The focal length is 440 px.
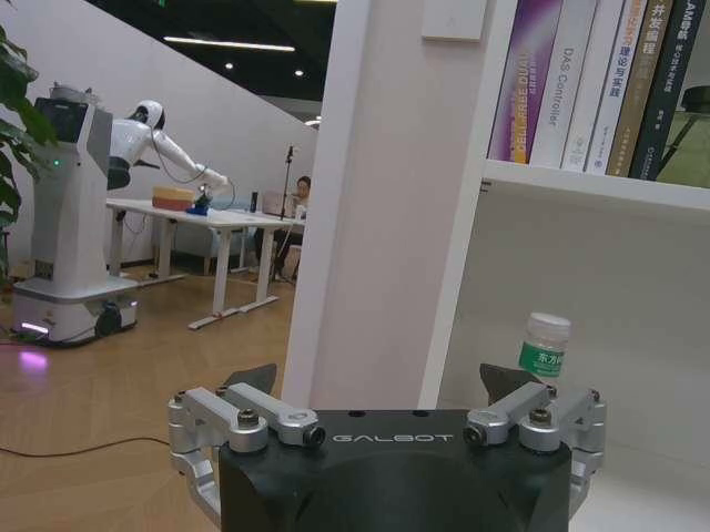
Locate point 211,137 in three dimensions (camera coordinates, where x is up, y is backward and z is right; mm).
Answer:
(1517, -4974, -1655)

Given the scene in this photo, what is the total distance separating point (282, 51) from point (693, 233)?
20.926 ft

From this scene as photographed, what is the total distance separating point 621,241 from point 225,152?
17.195ft

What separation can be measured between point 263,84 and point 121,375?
5141mm

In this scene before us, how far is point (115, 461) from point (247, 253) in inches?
142.80

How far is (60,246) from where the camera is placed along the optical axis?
88.67 inches

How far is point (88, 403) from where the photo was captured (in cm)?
184.4

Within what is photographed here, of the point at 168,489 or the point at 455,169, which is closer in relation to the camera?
the point at 455,169

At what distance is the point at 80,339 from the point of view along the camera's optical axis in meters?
2.344

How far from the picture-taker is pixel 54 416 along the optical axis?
171.9cm

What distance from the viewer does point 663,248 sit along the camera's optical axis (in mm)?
582

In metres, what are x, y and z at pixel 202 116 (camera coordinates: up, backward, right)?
(1.696, -4.793, -1.694)

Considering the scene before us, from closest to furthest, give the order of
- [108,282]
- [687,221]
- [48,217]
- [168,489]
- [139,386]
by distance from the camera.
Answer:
[687,221] < [168,489] < [139,386] < [48,217] < [108,282]

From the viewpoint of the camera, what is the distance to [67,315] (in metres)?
2.240

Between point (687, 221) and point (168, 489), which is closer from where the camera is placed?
point (687, 221)

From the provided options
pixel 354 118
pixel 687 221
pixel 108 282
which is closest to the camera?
pixel 687 221

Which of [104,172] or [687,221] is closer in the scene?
[687,221]

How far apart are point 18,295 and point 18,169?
1.280 m

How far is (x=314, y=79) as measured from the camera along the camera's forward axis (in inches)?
236.99

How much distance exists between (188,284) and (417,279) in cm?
370.9

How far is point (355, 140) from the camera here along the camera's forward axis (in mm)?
683

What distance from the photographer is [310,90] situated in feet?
19.910

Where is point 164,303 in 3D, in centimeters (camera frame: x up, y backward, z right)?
(-25.3, -335.7, -147.7)
